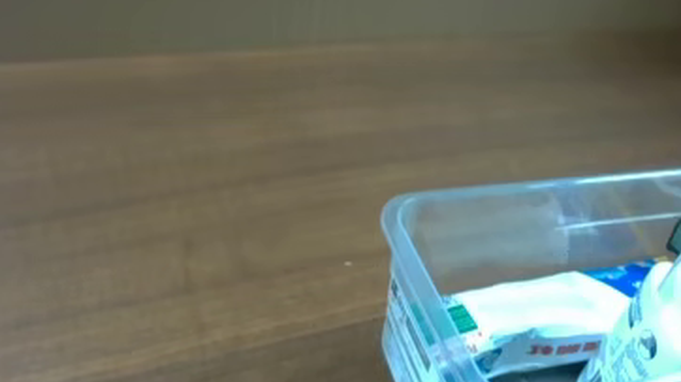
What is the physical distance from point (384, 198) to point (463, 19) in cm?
35.6

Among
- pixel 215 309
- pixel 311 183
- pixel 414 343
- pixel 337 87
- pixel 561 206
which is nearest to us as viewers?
pixel 414 343

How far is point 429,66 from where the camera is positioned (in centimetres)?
66.9

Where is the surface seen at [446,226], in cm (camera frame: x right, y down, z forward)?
(5.7, 1.9, 32.1)

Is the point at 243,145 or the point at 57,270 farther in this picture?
the point at 243,145

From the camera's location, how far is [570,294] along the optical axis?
0.344 metres

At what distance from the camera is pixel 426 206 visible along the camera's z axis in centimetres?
30.8

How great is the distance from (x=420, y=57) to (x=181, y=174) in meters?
0.327

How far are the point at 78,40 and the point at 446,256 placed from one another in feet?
1.443

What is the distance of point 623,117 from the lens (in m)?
0.619

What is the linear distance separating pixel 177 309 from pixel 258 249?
7.1cm

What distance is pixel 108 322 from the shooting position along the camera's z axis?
1.146ft

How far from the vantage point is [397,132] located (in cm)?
54.9

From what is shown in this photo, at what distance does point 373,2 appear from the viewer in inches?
26.89

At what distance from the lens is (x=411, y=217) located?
0.997 ft

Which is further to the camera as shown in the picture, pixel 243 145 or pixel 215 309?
pixel 243 145

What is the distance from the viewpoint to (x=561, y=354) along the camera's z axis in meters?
0.320

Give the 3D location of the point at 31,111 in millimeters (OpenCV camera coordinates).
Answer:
(-255, -64, 526)

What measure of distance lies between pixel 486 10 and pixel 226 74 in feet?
1.081

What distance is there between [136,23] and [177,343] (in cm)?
37.6

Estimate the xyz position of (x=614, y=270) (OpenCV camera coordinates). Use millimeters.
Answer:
(174, 50, 375)

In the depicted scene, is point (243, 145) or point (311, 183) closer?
point (311, 183)

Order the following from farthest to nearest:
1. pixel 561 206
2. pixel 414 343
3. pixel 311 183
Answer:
pixel 311 183 → pixel 561 206 → pixel 414 343
